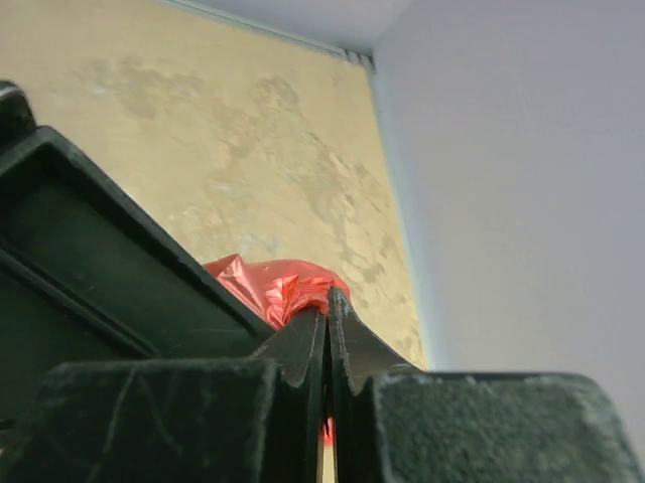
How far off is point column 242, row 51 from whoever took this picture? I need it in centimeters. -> 60.5 centimeters.
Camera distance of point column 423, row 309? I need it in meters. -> It's roughly 0.668 meters from the lens.
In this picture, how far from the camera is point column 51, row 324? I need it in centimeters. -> 8.5 centimeters from the camera.
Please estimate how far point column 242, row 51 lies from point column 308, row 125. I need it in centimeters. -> About 14.8 centimeters apart.
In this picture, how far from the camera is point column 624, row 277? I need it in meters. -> Its depth is about 0.451 meters.
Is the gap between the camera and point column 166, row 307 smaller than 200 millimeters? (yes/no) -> Yes
